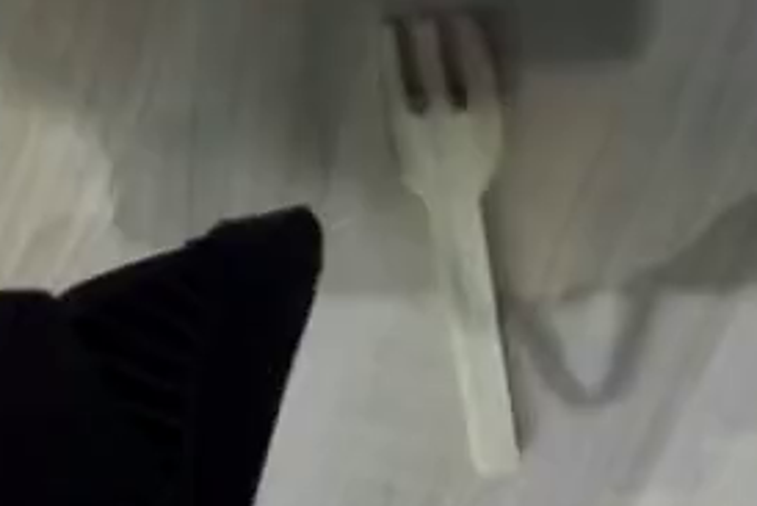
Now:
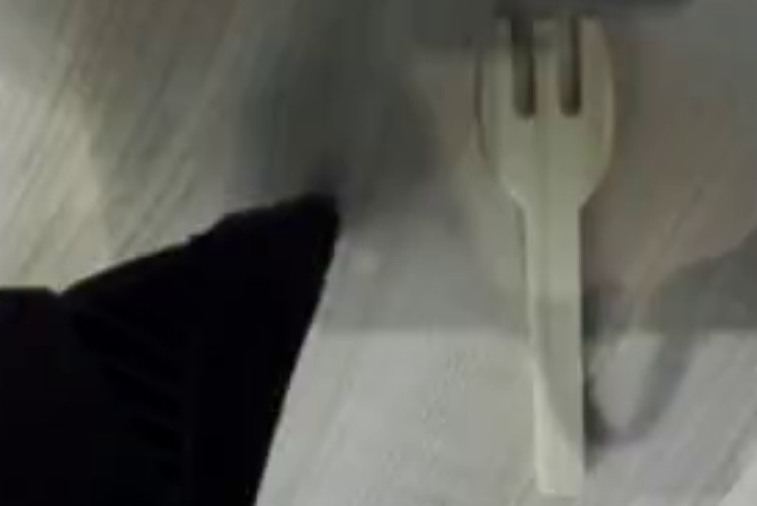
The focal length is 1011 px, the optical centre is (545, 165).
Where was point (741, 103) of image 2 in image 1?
[617, 85]
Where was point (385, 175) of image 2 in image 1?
[298, 179]
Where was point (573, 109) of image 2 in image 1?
[460, 105]
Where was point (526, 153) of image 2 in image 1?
[422, 150]
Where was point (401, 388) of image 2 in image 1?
[337, 381]
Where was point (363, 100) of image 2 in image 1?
[270, 111]
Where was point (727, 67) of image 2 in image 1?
[600, 53]
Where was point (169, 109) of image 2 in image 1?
[94, 133]
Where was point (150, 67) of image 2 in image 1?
[73, 96]
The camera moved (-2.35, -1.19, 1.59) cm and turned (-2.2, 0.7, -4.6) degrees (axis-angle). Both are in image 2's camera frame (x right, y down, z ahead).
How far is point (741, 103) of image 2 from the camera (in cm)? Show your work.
Same point in image 1: (617, 85)
Lens distortion: small
Corrected for the turn = (617, 85) rotated by (2.2, -0.7, 4.6) degrees = (613, 51)
Shift in x = 613 - 741 = -128 px
Pixels from centre = 613 - 545 = 68 px
Depth = (focal length × move right - pixels from centre × move ahead) / shift = (1011 × (-2.35) - 68 × 1.59) / (-128) = (-2375.85 - 108.12) / (-128) = -2483.97 / (-128) = 19.4 cm
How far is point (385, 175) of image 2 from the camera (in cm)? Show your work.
Same point in image 1: (298, 179)
Lens distortion: small
Corrected for the turn = (298, 179) rotated by (2.2, -0.7, 4.6) degrees = (286, 120)
Shift in x = 286 - 385 = -99 px
Pixels from centre = 286 - 545 = -259 px
Depth = (focal length × move right - pixels from centre × move ahead) / shift = (1011 × (-2.35) - (-259) × 1.59) / (-99) = (-2375.85 - (-411.81)) / (-99) = -1964.04 / (-99) = 19.8 cm
